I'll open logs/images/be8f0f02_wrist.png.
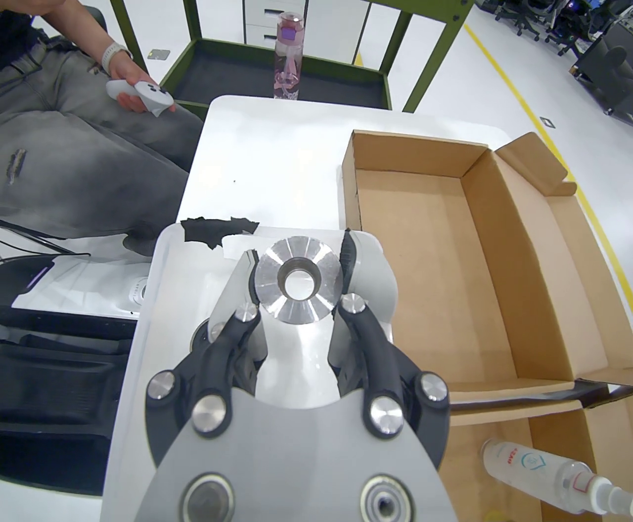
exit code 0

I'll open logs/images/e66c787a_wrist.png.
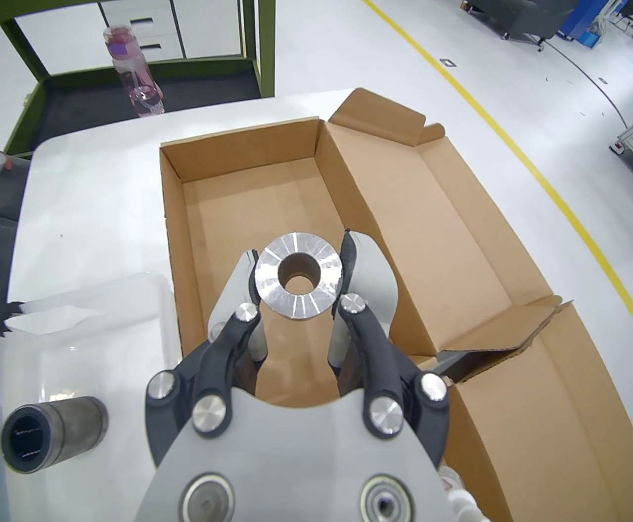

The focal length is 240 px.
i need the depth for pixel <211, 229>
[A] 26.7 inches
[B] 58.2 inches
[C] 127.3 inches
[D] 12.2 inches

[D]

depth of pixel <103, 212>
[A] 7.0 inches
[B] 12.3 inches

[B]

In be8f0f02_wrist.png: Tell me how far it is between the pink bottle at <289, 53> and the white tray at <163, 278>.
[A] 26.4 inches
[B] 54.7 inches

[A]

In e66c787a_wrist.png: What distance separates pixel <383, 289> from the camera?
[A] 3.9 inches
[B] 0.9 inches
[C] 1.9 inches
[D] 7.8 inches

[A]

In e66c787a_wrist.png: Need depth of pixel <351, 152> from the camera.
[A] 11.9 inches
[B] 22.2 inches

[A]

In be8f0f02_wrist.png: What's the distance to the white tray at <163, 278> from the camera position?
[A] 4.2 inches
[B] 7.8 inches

[B]

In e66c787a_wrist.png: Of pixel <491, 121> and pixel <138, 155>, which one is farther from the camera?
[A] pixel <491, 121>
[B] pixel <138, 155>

[A]

